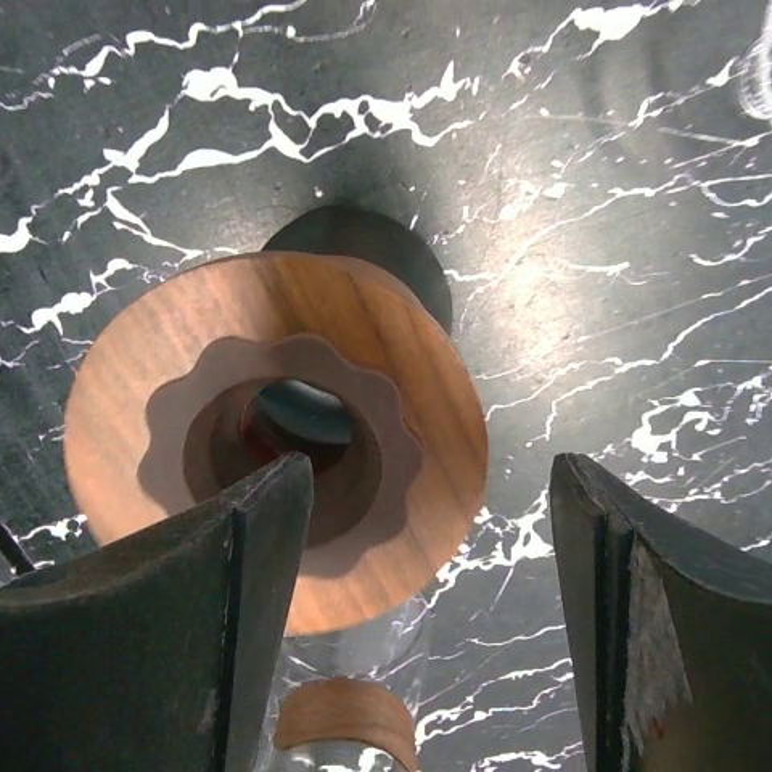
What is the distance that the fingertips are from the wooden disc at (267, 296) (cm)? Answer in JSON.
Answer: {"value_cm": 5.2}
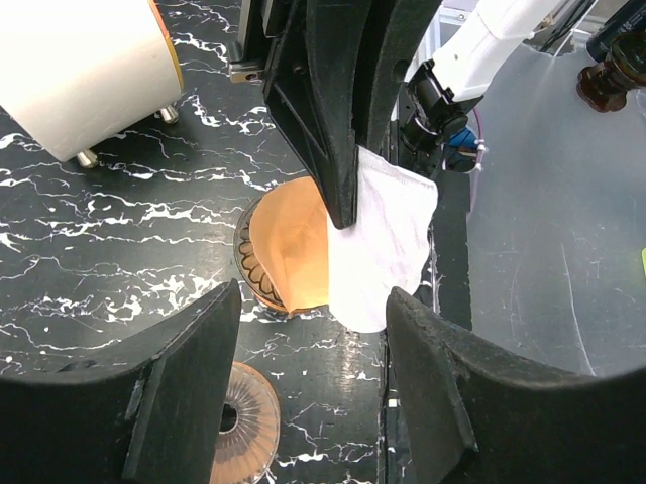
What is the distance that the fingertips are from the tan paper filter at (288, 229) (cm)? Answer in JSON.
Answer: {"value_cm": 21.4}
